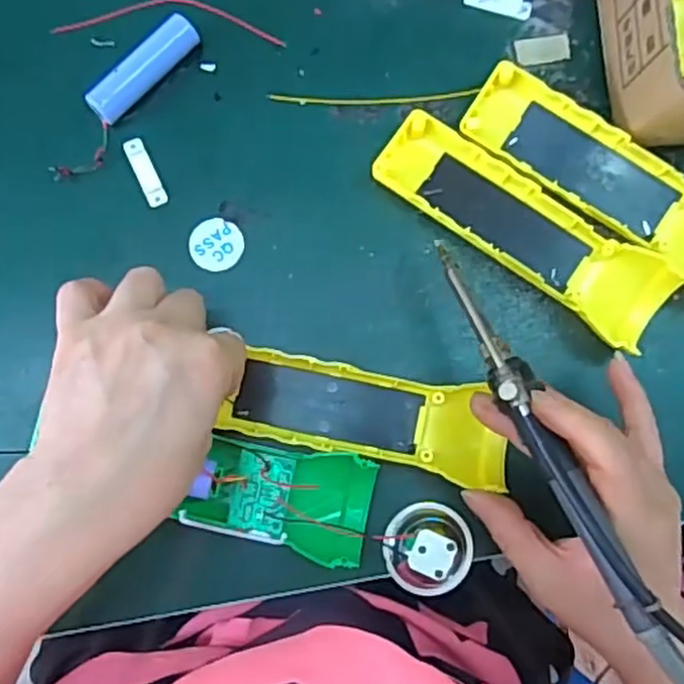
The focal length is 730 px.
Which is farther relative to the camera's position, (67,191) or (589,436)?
(67,191)

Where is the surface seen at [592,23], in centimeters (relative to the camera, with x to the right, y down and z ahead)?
(14.0, -17.7, 40.6)

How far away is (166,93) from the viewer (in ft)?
1.26

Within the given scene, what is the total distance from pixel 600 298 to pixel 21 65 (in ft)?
1.08

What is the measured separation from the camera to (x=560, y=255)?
379 mm

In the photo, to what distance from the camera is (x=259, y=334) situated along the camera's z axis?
379mm

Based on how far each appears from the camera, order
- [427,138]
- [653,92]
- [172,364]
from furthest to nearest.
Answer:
[427,138]
[653,92]
[172,364]

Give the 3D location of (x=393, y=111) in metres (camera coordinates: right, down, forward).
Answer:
(0.028, -0.125, 0.394)

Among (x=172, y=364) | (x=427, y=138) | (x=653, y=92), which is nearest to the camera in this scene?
(x=172, y=364)

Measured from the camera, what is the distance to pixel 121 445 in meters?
0.26

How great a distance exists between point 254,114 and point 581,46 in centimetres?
18.6

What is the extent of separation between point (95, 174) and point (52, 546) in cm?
20.8

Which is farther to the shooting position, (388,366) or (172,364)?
(388,366)

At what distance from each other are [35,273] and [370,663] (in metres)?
0.25

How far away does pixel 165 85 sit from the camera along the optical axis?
383mm

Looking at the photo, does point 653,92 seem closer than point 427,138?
Yes

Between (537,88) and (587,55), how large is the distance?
4.7 centimetres

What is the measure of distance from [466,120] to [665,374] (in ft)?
0.56

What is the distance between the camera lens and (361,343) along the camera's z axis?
381 millimetres

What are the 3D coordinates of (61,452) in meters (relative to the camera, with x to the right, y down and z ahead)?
(-0.102, 0.040, 0.264)

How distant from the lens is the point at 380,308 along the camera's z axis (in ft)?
1.26

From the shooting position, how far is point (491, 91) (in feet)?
1.27

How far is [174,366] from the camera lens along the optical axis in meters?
0.28
